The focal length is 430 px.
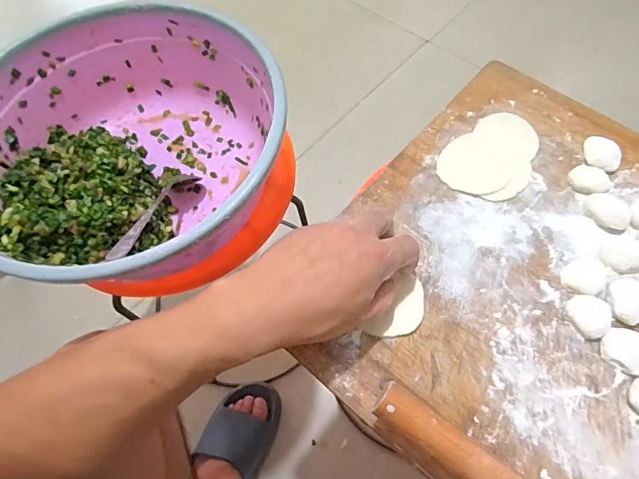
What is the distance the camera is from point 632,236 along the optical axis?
0.38 meters

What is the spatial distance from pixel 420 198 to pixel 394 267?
0.12m

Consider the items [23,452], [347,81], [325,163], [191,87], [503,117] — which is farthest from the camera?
[347,81]

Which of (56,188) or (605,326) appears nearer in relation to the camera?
(605,326)

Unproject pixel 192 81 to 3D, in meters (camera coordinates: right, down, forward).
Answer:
(-0.142, -0.179, 0.494)

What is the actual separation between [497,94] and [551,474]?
0.36m

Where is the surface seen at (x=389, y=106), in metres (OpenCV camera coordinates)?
(0.181, -0.341, 1.108)

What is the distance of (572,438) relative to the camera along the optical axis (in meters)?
0.31

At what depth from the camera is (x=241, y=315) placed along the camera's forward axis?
0.27 metres

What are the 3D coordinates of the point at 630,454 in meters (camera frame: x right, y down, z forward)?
(0.227, 0.157, 0.308)

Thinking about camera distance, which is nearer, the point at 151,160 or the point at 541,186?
the point at 541,186

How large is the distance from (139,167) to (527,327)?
0.39 m

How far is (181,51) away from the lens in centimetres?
47.3

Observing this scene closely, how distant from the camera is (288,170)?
1.597 feet

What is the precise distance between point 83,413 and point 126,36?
375 mm

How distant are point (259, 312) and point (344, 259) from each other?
0.217 ft

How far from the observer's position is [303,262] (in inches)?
11.50

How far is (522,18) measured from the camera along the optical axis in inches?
53.24

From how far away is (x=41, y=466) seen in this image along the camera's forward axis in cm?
26.9

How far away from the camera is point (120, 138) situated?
492 mm

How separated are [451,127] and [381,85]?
75.1 centimetres

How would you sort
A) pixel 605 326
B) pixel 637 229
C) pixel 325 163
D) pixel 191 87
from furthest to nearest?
pixel 325 163, pixel 191 87, pixel 637 229, pixel 605 326

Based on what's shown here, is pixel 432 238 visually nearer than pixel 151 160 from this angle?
Yes
